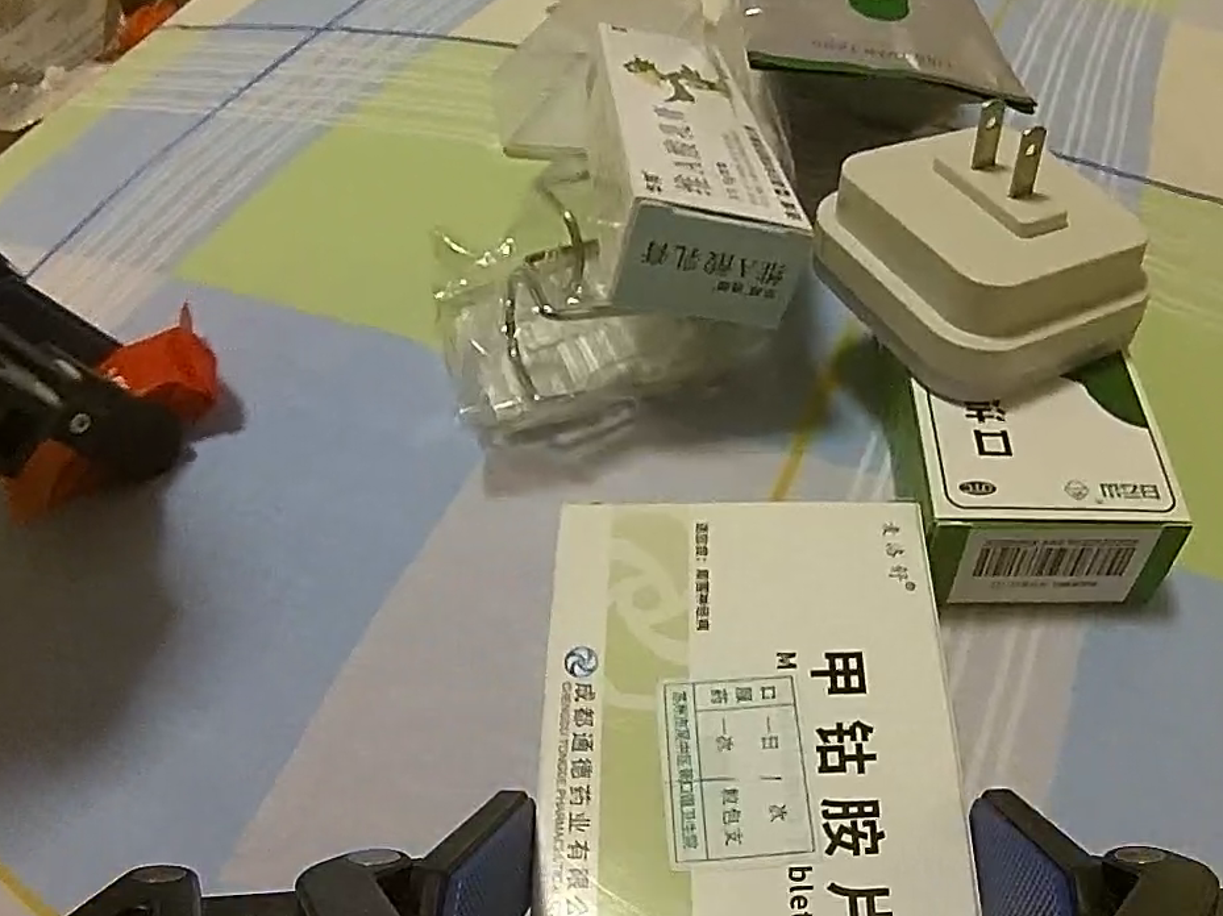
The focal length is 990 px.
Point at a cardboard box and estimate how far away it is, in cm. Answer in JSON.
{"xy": [756, 900], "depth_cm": 11.7}
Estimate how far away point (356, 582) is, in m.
0.207
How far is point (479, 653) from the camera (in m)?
0.198
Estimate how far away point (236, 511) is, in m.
0.217
